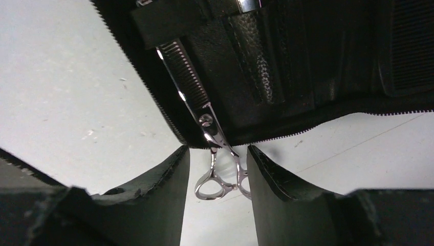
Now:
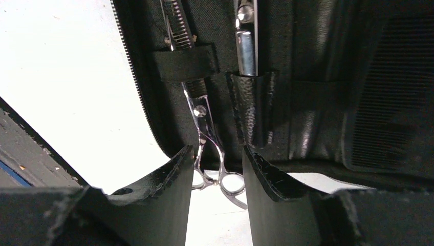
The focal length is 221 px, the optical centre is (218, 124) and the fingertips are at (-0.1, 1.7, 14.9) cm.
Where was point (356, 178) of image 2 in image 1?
[404, 105]
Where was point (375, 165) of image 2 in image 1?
[425, 81]
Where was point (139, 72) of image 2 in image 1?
[124, 40]
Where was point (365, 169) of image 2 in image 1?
[413, 90]
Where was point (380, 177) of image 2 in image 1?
[433, 94]
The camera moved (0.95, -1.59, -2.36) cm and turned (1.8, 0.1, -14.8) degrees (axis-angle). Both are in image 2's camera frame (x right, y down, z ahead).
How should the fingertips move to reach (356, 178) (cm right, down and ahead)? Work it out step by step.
Match in image 1: (404, 105)
Lens distortion: small
Corrected for the turn = (404, 105) rotated by (-1.8, -0.1, 14.8) degrees = (401, 160)
Disparity in x = 401 - 356 = 45 px
Pixels from centre = 401 - 218 = 183 px
Depth = (focal length * move right - pixels from centre * move ahead) / disparity = (221 * 0.95 - 183 * (-2.36)) / 45 = (209.95 - (-431.88)) / 45 = 641.83 / 45 = 14.3 cm
Right of the camera ~ 9.1 cm
Down from the camera ~ 3.6 cm
Offset = (right, down, depth) - fingertips = (9.1, 3.6, 14.3) - (-0.1, 1.7, 14.9) = (9.2, 1.9, -0.6) cm
Would the fingertips close on that exact spot? no
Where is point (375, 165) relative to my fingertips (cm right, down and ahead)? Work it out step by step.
Match in image 1: (425, 81)
Lens distortion: small
Corrected for the turn = (425, 81) rotated by (-1.8, -0.1, 14.8) degrees = (427, 142)
Disparity in x = 427 - 375 = 52 px
Pixels from centre = 427 - 218 = 209 px
Depth = (focal length * move right - pixels from centre * move ahead) / disparity = (221 * 0.95 - 209 * (-2.36)) / 52 = (209.95 - (-493.24)) / 52 = 703.19 / 52 = 13.5 cm
Right of the camera = (x - centre x) * depth / focal length = (375 - 218) * 13.5 / 221 = 9.6 cm
Down from the camera = (y - centre y) * depth / focal length = (165 - 124) * 13.5 / 221 = 2.5 cm
Offset = (right, down, depth) - fingertips = (9.6, 2.5, 13.5) - (-0.1, 1.7, 14.9) = (9.7, 0.8, -1.4) cm
Would the fingertips close on that exact spot? no
